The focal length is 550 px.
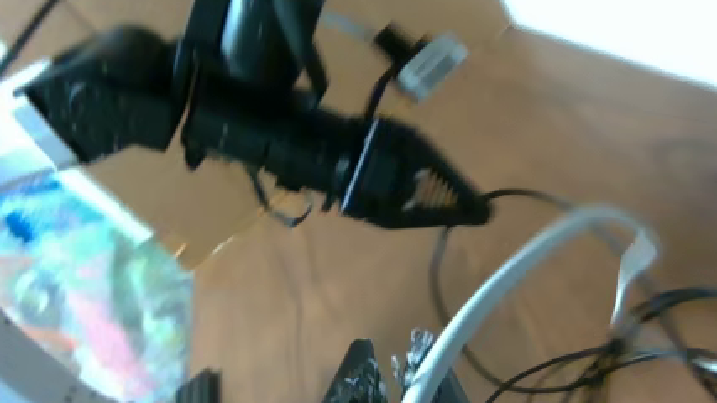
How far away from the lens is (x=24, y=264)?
1.063 meters

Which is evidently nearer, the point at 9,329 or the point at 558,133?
the point at 9,329

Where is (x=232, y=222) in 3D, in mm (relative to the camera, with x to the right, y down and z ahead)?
(-253, 42, 1120)

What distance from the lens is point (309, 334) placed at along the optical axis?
2.419 ft

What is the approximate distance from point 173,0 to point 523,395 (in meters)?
0.800

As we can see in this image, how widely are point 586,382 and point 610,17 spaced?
50.8 centimetres

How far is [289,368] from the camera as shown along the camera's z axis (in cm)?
71.3

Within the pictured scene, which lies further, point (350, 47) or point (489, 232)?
point (350, 47)

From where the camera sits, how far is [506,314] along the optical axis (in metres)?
0.560

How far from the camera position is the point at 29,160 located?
323 mm

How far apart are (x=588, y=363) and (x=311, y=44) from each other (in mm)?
361

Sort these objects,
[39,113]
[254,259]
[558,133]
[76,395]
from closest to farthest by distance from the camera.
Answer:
[39,113]
[76,395]
[558,133]
[254,259]

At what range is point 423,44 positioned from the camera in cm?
34.3

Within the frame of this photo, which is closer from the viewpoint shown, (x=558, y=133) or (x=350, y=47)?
(x=558, y=133)

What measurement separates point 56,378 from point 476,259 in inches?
17.59

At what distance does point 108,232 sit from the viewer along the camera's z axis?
1079 mm

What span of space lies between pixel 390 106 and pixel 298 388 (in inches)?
23.16

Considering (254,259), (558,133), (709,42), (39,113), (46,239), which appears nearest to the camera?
(39,113)

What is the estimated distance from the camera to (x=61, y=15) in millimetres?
889

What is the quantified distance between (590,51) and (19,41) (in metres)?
0.901

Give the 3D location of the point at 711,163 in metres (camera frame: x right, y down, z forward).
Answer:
(0.359, -0.038, 0.533)

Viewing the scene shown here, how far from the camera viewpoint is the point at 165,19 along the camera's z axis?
0.920 meters

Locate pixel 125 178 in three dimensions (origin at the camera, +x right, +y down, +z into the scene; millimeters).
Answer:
(-431, -42, 1030)
